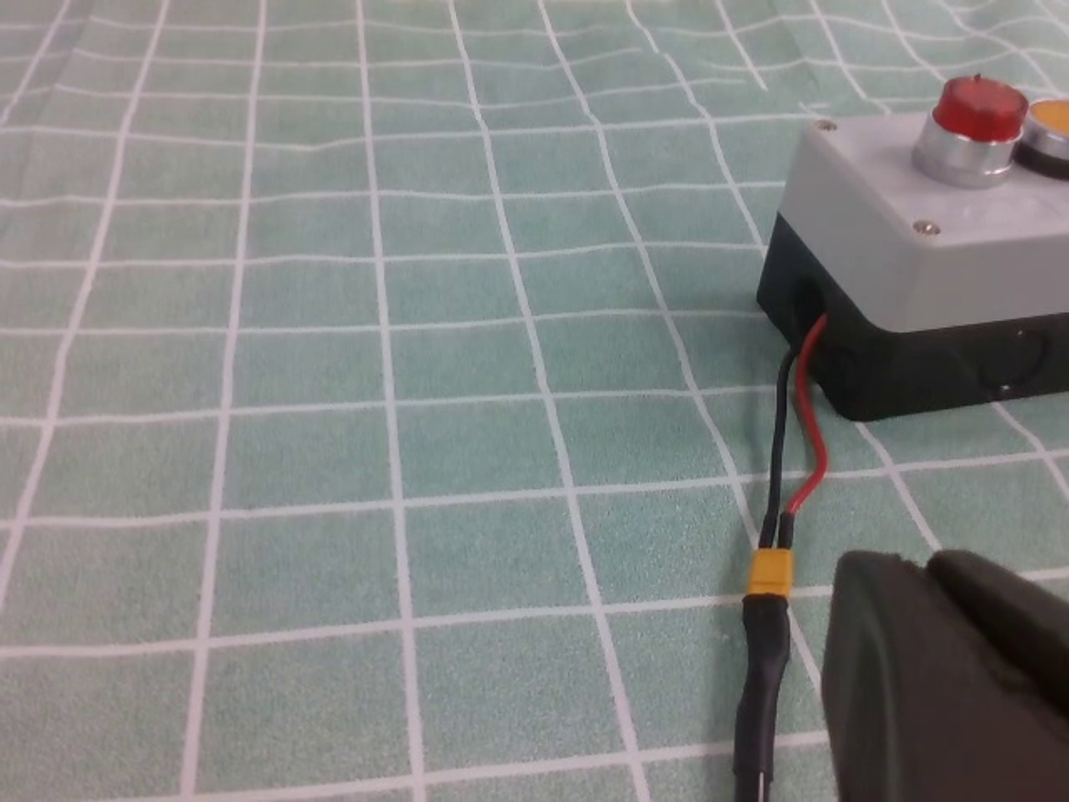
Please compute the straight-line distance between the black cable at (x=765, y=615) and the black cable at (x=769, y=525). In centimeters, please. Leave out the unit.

3.2

